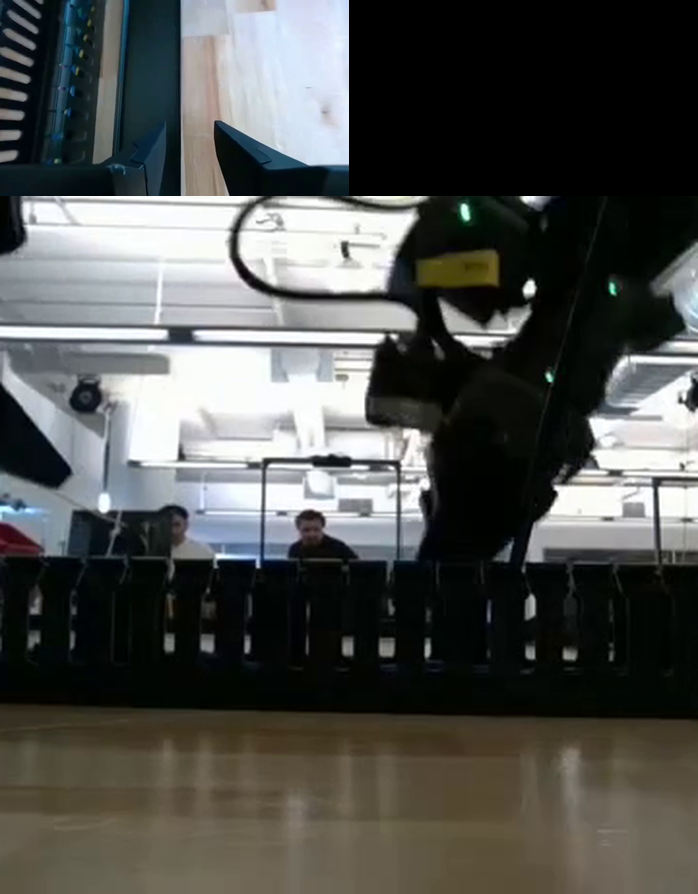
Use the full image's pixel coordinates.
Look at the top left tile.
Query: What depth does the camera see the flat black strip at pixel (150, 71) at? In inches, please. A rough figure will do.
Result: Estimated at 6 inches.
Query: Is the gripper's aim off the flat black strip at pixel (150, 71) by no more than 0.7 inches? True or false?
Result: False.
